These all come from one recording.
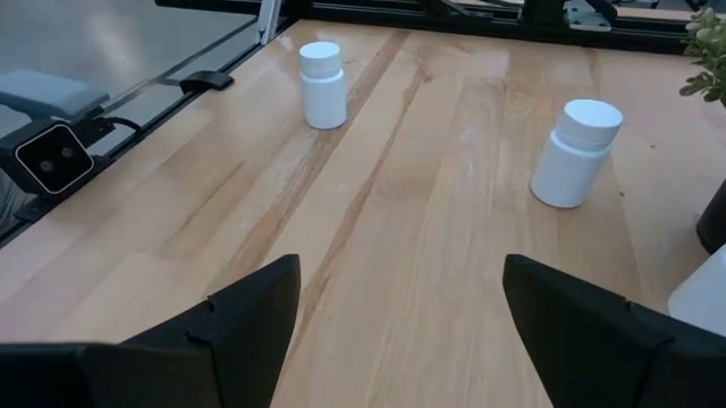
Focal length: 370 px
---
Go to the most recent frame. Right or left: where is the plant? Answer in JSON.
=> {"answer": "right"}
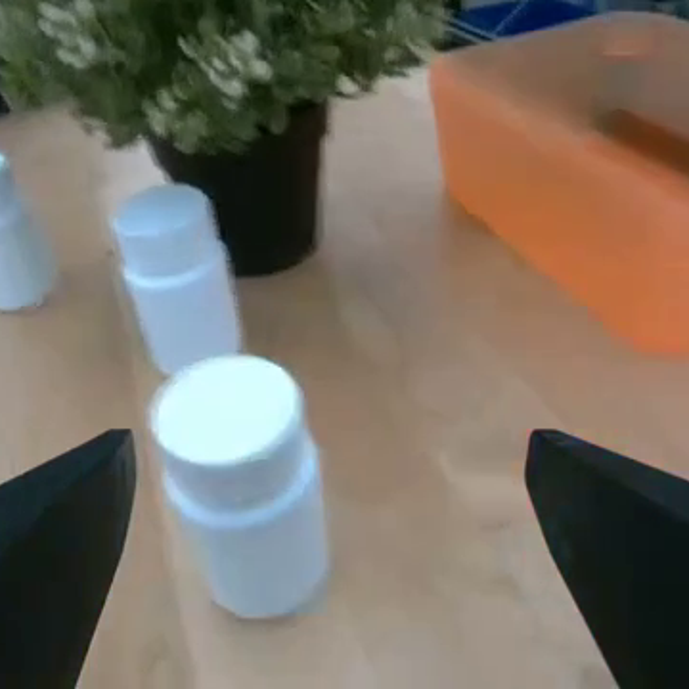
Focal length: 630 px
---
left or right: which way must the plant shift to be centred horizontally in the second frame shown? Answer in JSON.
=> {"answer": "right"}
